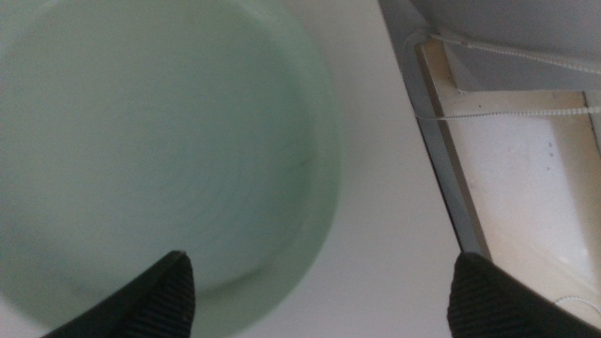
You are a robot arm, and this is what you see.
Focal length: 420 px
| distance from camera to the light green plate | 8.1 inches. |
